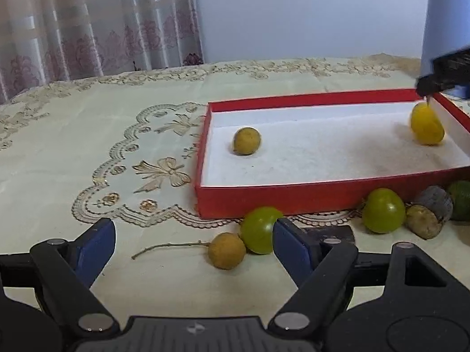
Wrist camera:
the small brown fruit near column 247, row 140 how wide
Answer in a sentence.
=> Side to side, the width of the small brown fruit near column 247, row 140 is about 3.1 cm.
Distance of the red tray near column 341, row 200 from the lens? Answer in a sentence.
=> The camera sees the red tray near column 341, row 200 at a depth of 25.3 cm.
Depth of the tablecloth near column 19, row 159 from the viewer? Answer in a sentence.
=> In this image, the depth of the tablecloth near column 19, row 159 is roughly 42.9 cm.
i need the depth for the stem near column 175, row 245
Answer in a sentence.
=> The stem near column 175, row 245 sits 25.6 cm from the camera.
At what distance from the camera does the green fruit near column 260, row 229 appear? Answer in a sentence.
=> From where the picture was taken, the green fruit near column 260, row 229 is about 22.7 cm away.
